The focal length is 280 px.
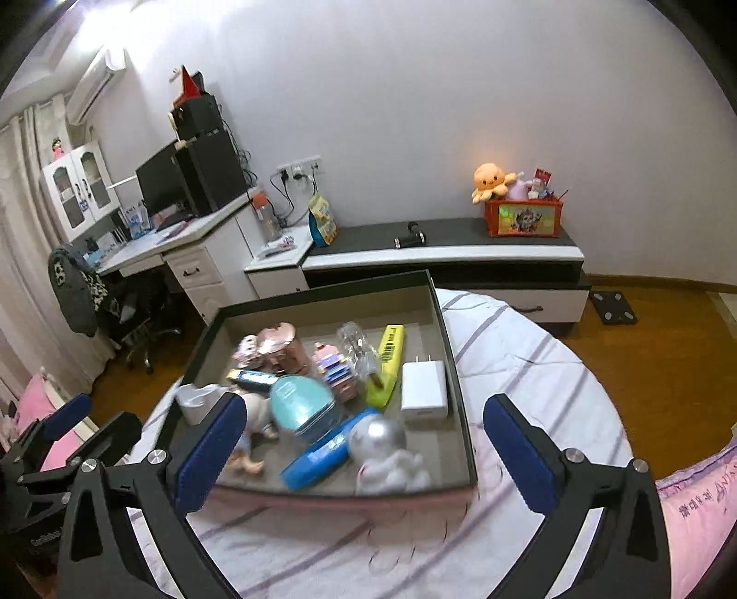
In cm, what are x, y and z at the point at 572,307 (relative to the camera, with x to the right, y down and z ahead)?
(89.1, -3.8, 97.2)

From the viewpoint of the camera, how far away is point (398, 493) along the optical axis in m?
0.145

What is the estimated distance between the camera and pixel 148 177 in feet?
3.966

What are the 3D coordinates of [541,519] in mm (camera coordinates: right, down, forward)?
(133, 152, 139)

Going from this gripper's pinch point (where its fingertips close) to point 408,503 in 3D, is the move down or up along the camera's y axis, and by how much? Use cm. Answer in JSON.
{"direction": "down", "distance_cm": 8.5}

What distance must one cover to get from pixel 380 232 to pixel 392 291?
1.009 m

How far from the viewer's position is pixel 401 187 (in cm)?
121.8

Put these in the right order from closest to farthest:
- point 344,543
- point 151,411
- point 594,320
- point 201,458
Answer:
point 201,458 → point 344,543 → point 594,320 → point 151,411

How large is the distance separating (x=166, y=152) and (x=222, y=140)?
0.418 metres

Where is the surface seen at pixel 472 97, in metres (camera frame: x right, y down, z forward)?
(0.456, -0.909, 0.861)

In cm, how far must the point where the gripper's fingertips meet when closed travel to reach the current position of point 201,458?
7.9

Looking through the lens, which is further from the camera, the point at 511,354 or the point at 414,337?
the point at 414,337

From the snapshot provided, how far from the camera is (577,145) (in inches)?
32.84

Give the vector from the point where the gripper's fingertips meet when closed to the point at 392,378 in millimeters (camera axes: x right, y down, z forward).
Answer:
(26, 22, 128)

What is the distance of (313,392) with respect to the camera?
0.786 feet

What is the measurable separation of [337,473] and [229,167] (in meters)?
1.410

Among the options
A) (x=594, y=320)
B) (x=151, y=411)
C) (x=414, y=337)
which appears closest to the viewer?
(x=414, y=337)

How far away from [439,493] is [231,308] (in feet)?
1.068

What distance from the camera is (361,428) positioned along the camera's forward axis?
0.637ft

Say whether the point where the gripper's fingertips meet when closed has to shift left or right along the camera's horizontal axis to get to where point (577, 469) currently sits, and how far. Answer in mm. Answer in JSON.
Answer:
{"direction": "right", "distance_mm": 59}

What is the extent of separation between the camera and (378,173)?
1.200 meters

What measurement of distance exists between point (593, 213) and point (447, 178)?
2.605ft

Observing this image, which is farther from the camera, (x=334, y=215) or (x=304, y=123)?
(x=334, y=215)

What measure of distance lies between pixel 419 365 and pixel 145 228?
2.292 metres

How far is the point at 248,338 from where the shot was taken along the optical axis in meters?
0.333

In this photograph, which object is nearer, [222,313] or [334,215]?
[222,313]

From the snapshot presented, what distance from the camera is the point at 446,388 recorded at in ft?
0.775
